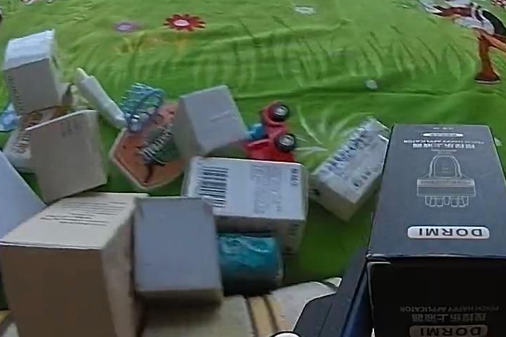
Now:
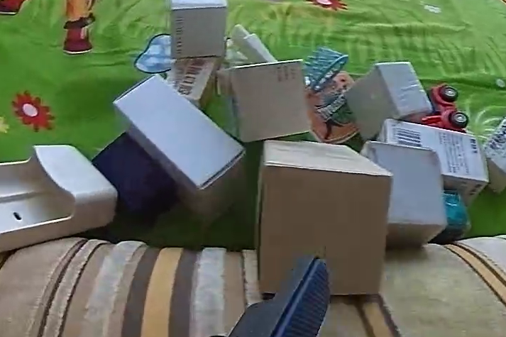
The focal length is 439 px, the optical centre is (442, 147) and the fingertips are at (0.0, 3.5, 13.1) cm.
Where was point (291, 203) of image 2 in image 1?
[25, 283]
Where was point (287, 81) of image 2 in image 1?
[72, 135]
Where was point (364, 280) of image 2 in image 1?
out of view
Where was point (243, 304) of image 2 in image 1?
out of view
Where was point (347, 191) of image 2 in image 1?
[67, 268]
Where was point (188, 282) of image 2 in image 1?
out of view
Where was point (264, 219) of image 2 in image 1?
[10, 299]
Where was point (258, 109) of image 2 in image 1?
[54, 167]
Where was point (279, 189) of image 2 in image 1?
[11, 270]
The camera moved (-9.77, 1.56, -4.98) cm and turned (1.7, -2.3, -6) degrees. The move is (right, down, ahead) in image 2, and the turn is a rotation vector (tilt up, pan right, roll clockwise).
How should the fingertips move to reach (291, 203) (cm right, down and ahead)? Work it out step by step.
Match in image 1: (25, 283)
Lens distortion: too large to triangulate
Depth by eye ≈ 15.2 cm
Right of the camera ≈ -5.5 cm
Down from the camera ≈ 2.0 cm
From the fingertips = (right, down, depth) - fingertips = (-5.5, 2.0, 15.2) - (0.0, 3.5, 13.1) = (-5.5, -1.5, 2.1) cm
Between the fingers? no
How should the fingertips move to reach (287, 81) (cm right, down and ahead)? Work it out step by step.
Match in image 1: (72, 135)
Lens distortion: too large to triangulate
Depth by eye ≈ 22.1 cm
Right of the camera ≈ -8.2 cm
Down from the camera ≈ -3.5 cm
From the fingertips = (right, down, depth) - fingertips = (-8.2, -3.5, 22.1) - (0.0, 3.5, 13.1) = (-8.2, -7.0, 9.0) cm
Between the fingers? no
